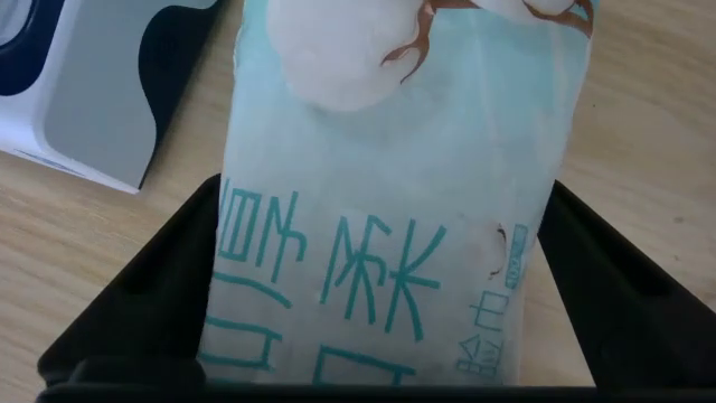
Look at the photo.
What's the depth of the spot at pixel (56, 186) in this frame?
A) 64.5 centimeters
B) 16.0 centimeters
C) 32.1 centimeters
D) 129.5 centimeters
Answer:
B
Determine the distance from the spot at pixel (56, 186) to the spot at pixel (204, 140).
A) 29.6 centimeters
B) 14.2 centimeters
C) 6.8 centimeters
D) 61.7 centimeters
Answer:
C
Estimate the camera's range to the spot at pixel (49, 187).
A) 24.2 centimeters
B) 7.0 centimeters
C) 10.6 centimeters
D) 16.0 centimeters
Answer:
D
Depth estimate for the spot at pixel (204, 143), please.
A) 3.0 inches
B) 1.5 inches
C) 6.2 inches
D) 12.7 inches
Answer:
C
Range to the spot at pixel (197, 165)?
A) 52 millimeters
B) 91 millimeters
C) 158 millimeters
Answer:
C
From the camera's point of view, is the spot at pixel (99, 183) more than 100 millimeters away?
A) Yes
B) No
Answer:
A
